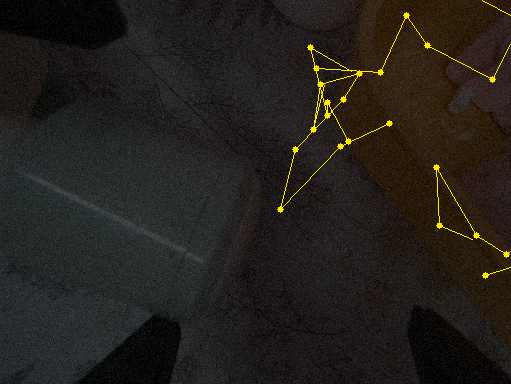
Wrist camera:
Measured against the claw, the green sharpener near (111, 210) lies left.
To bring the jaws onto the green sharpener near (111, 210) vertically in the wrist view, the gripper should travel five centimetres up.
